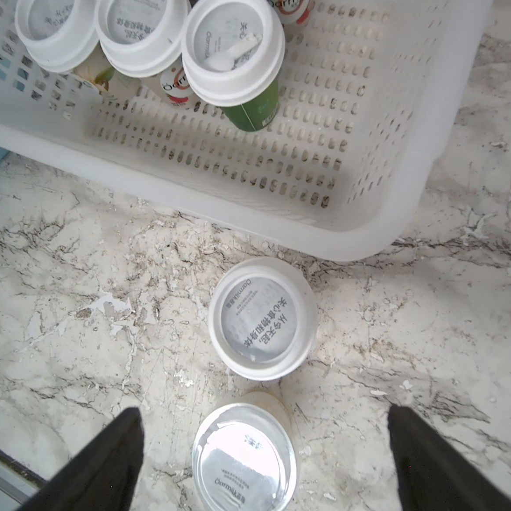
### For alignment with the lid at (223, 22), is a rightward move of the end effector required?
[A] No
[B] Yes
[A]

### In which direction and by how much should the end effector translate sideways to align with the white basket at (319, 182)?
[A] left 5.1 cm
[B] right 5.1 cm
[B]

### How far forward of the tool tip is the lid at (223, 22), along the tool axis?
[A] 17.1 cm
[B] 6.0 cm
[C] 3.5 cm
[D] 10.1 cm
[A]

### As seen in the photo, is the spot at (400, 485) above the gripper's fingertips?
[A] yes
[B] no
[B]

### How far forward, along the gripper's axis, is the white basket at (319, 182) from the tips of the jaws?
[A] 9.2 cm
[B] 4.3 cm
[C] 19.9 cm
[C]

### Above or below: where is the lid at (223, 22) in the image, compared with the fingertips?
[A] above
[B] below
[A]

